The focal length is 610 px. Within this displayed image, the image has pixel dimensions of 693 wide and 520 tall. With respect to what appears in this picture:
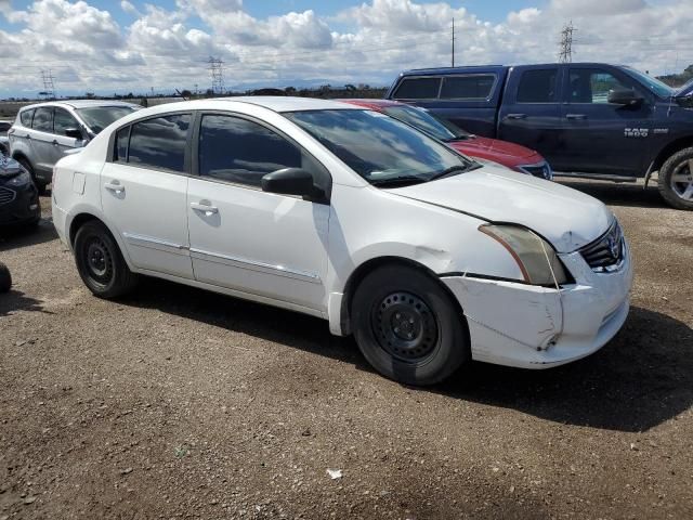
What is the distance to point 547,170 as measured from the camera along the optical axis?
24.4ft

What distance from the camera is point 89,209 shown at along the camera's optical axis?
5.02m

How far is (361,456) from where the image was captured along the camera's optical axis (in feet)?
9.73

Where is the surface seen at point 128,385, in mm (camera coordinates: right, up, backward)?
(-1362, -781, -3783)

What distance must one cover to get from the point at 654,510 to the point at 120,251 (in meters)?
4.17

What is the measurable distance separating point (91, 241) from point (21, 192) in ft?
13.0

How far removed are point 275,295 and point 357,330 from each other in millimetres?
673

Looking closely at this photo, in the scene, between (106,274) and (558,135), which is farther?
(558,135)

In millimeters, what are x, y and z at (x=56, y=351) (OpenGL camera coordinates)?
(-2071, -654, -4332)

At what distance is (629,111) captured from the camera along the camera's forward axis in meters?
8.60

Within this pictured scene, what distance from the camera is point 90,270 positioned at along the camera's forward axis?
5.33 m

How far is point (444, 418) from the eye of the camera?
3.28 metres

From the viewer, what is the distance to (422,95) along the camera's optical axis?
10.6 meters

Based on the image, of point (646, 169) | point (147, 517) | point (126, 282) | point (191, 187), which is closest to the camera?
point (147, 517)

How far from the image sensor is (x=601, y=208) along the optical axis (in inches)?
150

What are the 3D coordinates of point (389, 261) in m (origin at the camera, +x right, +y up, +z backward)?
(0.25, -0.01, -3.52)

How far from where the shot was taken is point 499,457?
2.93 meters

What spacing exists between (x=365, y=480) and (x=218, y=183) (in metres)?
2.32

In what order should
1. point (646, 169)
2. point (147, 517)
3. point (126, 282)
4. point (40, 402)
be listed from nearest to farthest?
1. point (147, 517)
2. point (40, 402)
3. point (126, 282)
4. point (646, 169)

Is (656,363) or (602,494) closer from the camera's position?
(602,494)

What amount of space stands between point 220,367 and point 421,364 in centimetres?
135

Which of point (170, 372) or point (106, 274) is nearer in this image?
point (170, 372)

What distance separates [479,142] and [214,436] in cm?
587
